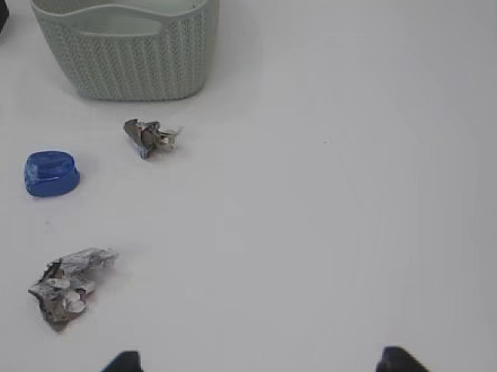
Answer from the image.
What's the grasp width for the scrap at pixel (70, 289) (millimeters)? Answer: 33 millimeters
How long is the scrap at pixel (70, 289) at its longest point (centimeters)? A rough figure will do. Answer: 6 centimeters
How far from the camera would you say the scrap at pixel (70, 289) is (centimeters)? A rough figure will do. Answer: 38 centimeters
